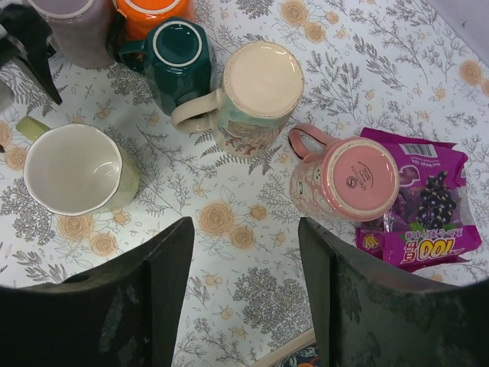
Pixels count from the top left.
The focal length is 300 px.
Scanning the image left to right, which of the salmon-pink mug at 347,181 or the handle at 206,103 would the arm reach last?
=> the salmon-pink mug
If the robot collected items in top-down order as shown in the photo, which of the cream mug at 79,173 or the handle would be collected earlier?
=> the handle
If the salmon-pink mug at 347,181 tows the cream mug at 79,173 behind it, which way is the pair heading in the image, left or right?
=> right
Which side of the handle, right or left as the camera sees it, would you poke so that it slides farther from the cream mug at 79,173?
=> left
Which is safer from a crop that removes the top part of the photo, the handle or the cream mug at 79,173?
=> the cream mug
